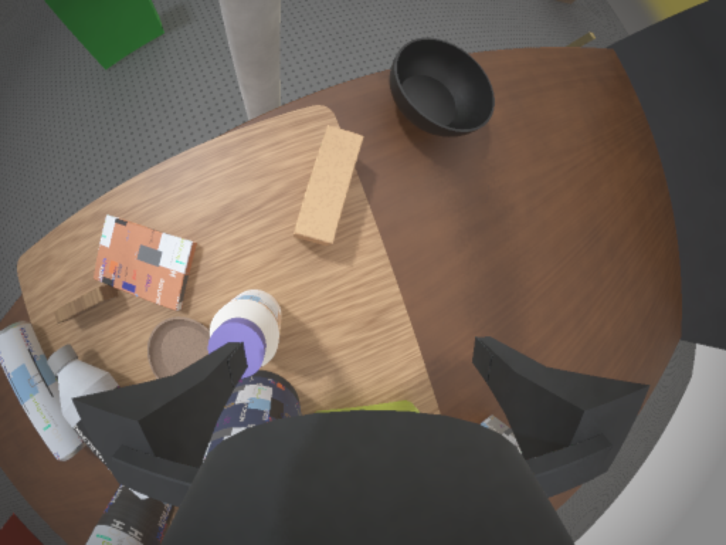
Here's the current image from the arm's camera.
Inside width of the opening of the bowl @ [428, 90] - 9.1 cm
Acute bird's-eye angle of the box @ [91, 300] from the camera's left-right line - 19 deg
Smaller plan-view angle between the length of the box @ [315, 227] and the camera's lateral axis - 75 deg
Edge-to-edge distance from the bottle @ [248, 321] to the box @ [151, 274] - 4.0 cm
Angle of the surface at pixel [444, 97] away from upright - 89 deg
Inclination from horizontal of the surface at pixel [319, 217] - 0 deg
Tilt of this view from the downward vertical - 14 deg
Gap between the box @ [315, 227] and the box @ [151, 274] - 7.8 cm
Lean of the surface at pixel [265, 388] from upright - 0 deg
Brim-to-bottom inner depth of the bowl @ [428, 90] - 3.8 cm
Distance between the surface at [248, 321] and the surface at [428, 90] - 24.7 cm
